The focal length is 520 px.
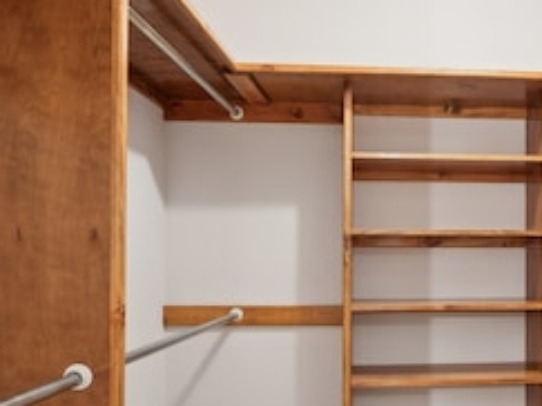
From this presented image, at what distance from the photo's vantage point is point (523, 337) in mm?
2356

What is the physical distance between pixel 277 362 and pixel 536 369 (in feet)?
4.22

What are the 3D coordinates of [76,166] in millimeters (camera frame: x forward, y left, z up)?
(1428, 406, 73)

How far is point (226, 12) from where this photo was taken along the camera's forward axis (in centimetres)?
285

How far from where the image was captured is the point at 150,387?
8.50ft

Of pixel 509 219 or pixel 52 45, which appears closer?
pixel 52 45

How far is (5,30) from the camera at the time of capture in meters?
1.49

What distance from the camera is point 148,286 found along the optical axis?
103 inches

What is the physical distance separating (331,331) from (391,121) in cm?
110

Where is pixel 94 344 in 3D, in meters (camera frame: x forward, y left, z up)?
(1.39, 0.38, -0.34)

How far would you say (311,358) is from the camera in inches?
104

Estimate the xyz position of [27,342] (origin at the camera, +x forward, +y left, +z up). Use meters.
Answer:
(1.42, 0.52, -0.34)

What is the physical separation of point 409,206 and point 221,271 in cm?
99

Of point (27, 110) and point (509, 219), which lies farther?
point (509, 219)

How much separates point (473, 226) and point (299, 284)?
0.93 m

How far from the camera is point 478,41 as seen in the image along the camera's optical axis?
256 cm

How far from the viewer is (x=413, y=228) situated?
2.34 metres

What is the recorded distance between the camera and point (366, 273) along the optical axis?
2575 millimetres

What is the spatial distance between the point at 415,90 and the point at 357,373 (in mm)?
1344

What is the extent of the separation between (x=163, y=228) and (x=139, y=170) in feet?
1.22
